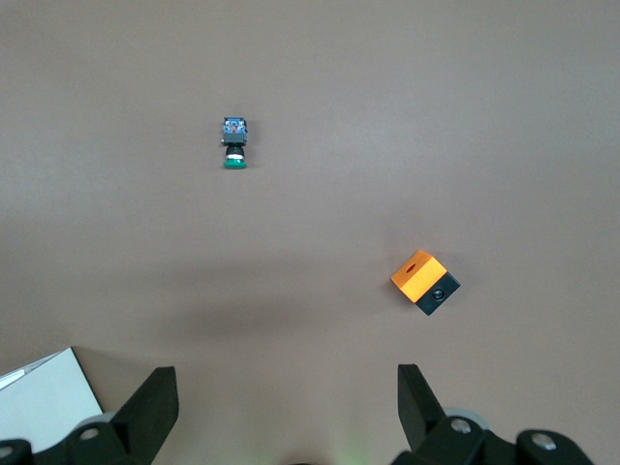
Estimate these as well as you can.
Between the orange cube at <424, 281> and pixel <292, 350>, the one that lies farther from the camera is pixel <292, 350>.
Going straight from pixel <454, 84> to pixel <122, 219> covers 61.0 centimeters.
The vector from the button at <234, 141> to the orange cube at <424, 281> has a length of 37.3 centimeters.
